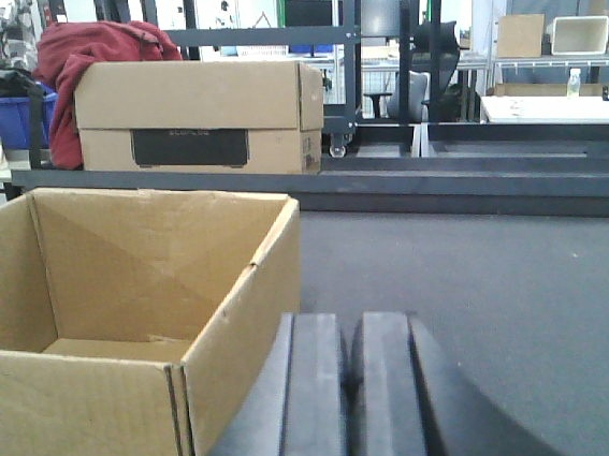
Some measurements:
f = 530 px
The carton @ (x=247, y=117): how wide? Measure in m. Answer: Roughly 0.224 m.
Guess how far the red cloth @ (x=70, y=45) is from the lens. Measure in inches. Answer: Roughly 44.7 in.
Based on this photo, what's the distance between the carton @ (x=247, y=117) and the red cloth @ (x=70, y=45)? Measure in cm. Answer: Roughly 41.7 cm.
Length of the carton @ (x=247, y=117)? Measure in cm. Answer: Roughly 51.4 cm.
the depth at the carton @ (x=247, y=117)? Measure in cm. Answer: Roughly 109.0 cm.
